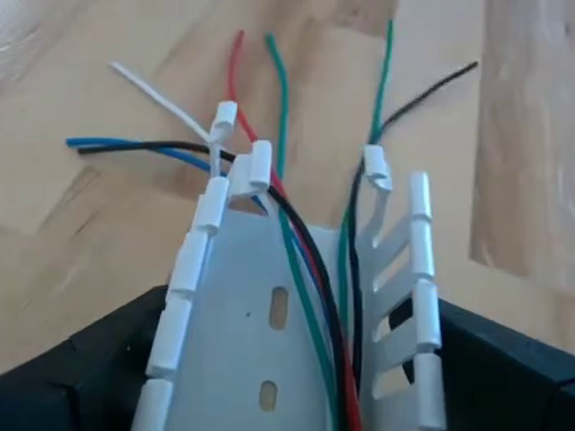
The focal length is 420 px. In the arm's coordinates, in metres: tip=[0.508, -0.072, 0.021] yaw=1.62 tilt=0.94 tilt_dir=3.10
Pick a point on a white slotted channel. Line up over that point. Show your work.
White slotted channel: at (261, 349)
Where the gripper would land: (279, 329)
Gap right in the picture ≈ -0.005 m
Gap up in the picture ≈ -0.006 m
Picture right, in the arm's axes = (cos(yaw), sin(yaw)) = (cos(1.62), sin(1.62)) = (-0.049, 0.999)
Picture up, in the arm's axes = (-sin(yaw), cos(yaw)) = (-0.999, -0.049)
Move = gap right × picture right + gap up × picture up = -0.005 × (-0.049, 0.999) + (-0.006) × (-0.999, -0.049) = (0.006, -0.005) m
Goal = tip + move = (0.508, -0.072) + (0.006, -0.005) = (0.514, -0.077) m
Distance to move = √(0.006² + (-0.005)²) = 0.008 m
Lined up before moving (within 0.02 m)? 0.008 < 0.02, so yes
